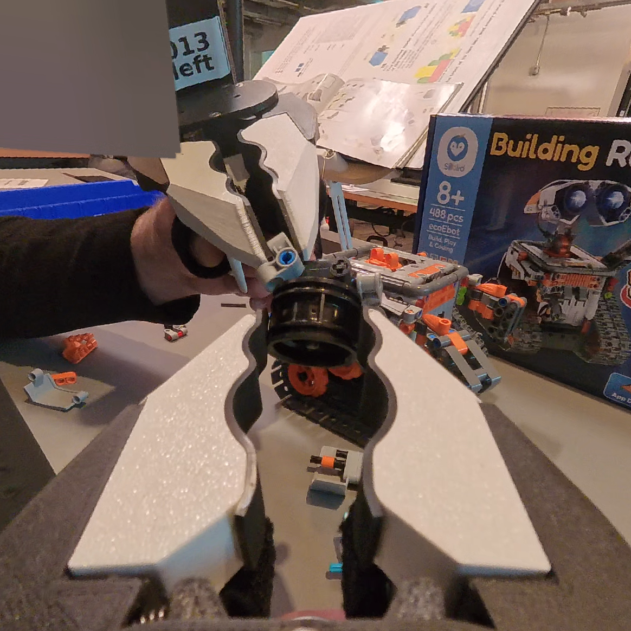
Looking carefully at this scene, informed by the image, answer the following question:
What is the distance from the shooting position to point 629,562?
61 mm

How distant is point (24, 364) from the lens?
15.19 inches

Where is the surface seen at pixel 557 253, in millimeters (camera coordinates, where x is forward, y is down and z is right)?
(395, -53, 213)

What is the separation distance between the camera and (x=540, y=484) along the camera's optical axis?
0.240 feet

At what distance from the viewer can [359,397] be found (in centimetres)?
35.7

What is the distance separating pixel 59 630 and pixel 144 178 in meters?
0.181

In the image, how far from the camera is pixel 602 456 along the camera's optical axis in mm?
321

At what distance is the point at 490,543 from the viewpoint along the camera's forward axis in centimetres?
6.3

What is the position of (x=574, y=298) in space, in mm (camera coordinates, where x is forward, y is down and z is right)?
(393, -13, 229)

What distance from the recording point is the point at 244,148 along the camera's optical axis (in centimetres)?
20.5

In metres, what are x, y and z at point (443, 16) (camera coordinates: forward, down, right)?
(0.598, -0.378, 0.163)

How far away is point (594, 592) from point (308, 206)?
0.458 feet

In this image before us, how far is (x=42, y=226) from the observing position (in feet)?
1.135

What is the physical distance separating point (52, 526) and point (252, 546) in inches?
1.25

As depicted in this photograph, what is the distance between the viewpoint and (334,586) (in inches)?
8.28
